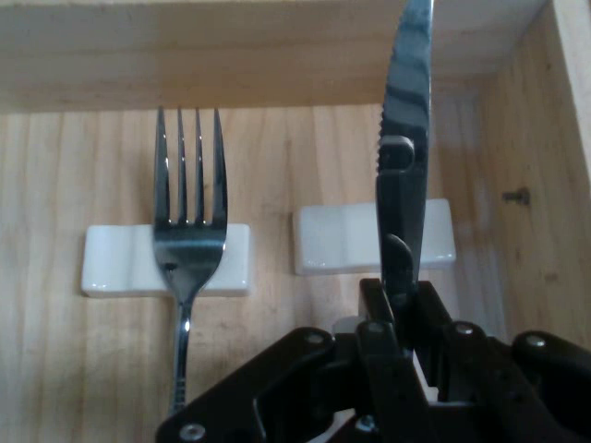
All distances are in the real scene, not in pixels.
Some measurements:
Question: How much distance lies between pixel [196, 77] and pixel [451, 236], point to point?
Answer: 5.5 in

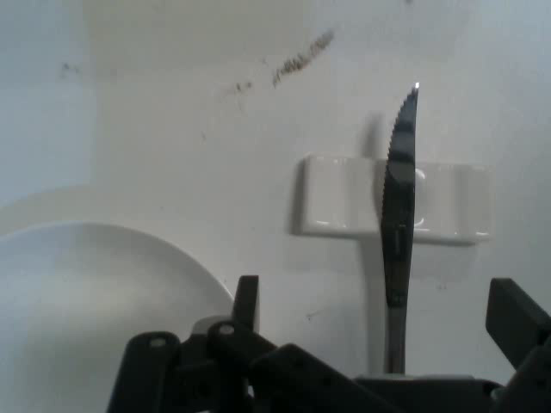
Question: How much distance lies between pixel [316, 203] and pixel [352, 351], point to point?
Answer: 3.3 in

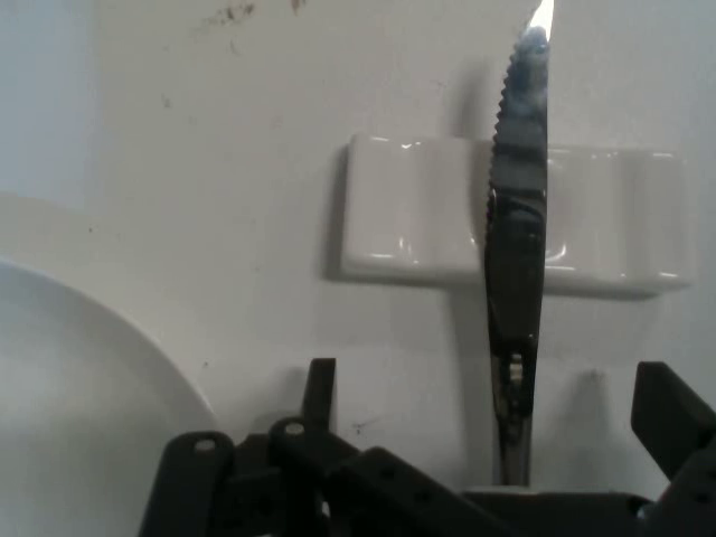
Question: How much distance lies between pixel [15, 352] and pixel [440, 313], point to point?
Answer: 5.1 in

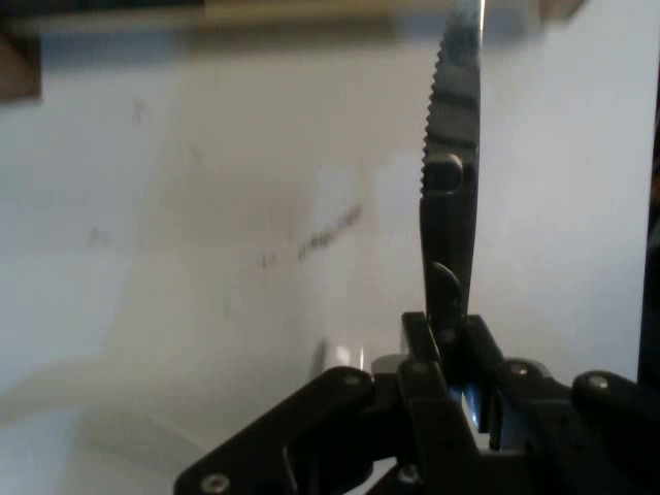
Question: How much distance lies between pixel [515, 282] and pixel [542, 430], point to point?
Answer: 10.6 in

